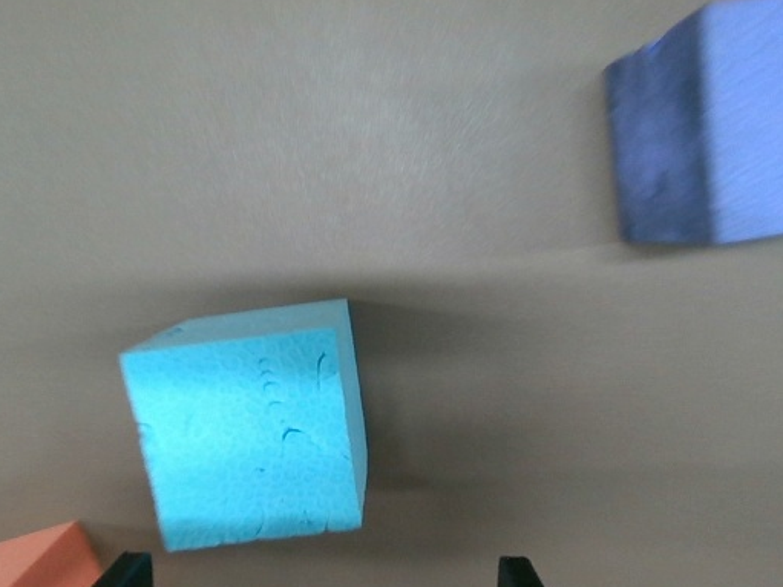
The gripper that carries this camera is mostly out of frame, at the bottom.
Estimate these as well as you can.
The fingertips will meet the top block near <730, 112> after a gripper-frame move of 4 inches to the right, 5 inches up and 0 inches back.
